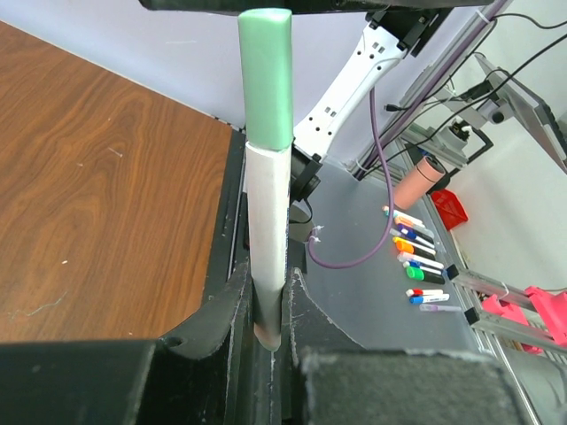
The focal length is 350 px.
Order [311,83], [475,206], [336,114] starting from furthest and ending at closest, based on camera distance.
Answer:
[475,206]
[311,83]
[336,114]

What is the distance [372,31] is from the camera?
0.460 m

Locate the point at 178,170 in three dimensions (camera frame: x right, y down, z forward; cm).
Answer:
(-18.7, -7.6, 58.2)

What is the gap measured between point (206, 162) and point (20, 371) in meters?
0.627

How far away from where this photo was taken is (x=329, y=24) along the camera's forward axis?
0.670 meters

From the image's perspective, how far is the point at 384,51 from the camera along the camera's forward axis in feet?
1.509

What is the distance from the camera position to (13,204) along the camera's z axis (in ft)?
1.308

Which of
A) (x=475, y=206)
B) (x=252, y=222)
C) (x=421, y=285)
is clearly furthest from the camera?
(x=475, y=206)

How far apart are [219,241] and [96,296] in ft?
0.622

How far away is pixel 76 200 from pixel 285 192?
1.451 feet

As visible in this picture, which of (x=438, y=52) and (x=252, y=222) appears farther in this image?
(x=438, y=52)

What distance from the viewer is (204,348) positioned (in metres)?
0.068

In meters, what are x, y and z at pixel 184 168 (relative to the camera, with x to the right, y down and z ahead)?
(-0.179, -0.080, 0.591)

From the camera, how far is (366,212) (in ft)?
2.605

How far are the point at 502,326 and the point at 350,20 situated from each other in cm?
69.8

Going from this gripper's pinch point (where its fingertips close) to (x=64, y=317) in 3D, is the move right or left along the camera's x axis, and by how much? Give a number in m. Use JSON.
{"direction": "left", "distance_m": 0.222}

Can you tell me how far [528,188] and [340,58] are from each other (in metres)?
2.334

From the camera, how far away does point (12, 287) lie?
0.343 meters

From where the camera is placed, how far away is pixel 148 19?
66.2cm

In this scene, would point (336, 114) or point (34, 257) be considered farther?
point (336, 114)

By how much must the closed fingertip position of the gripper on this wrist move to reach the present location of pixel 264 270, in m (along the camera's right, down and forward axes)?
(0.000, -0.006, -0.034)

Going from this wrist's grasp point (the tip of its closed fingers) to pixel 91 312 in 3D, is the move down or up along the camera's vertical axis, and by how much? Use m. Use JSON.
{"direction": "down", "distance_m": 0.080}

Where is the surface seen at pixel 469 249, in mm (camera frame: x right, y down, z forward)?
(1416, 267, 2701)

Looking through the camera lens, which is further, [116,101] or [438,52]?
[438,52]

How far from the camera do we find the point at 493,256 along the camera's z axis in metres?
2.494

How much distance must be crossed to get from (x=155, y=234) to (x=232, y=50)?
0.436 meters

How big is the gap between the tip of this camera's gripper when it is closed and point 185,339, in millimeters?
75
